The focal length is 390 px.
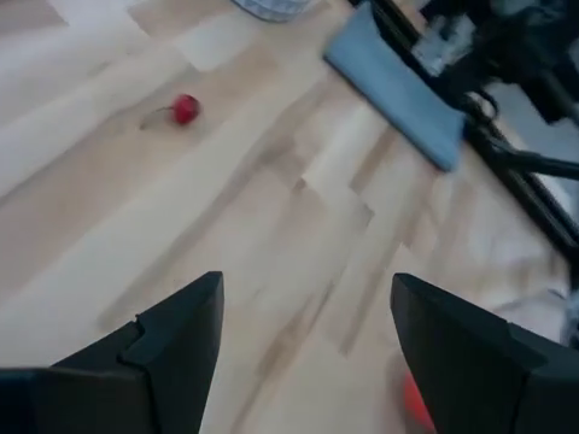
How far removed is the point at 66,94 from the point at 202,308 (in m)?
0.269

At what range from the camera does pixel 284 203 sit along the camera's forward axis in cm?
36.2

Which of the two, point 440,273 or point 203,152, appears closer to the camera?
point 203,152

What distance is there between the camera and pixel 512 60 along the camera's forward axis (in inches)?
20.32

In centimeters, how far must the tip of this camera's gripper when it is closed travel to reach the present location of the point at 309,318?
23.2

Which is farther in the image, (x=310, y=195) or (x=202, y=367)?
(x=310, y=195)

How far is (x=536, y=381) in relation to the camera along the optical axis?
5.7 cm

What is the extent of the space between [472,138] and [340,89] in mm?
263

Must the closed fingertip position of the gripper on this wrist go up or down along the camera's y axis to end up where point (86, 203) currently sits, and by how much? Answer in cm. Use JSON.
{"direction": "up", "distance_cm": 3.0}

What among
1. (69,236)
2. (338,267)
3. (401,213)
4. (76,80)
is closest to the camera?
(69,236)

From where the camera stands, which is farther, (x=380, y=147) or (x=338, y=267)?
(x=380, y=147)

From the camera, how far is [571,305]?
0.615m

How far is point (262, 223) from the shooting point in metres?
0.340

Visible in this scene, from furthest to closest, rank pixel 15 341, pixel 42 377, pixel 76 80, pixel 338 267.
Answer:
pixel 338 267, pixel 76 80, pixel 15 341, pixel 42 377

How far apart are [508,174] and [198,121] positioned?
51.4 centimetres

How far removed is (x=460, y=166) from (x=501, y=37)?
173 mm

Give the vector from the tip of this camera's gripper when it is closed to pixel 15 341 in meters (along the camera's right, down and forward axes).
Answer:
(-0.160, 0.050, 0.101)

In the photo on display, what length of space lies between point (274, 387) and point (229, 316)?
6.3 centimetres

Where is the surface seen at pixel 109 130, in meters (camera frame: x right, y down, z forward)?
(-0.136, -0.065, 0.289)

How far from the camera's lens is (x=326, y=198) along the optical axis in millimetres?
397

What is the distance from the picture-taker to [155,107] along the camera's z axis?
31.9cm

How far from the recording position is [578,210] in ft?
2.346

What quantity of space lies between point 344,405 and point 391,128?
0.344 metres

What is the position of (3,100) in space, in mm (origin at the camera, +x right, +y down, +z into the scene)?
(-192, -78, 252)

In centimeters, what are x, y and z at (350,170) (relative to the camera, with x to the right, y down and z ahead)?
(6.6, -5.1, 43.3)

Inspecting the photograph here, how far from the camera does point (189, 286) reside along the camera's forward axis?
94 millimetres

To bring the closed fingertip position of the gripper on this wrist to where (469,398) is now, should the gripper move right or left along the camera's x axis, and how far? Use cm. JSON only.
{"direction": "right", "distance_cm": 2.8}
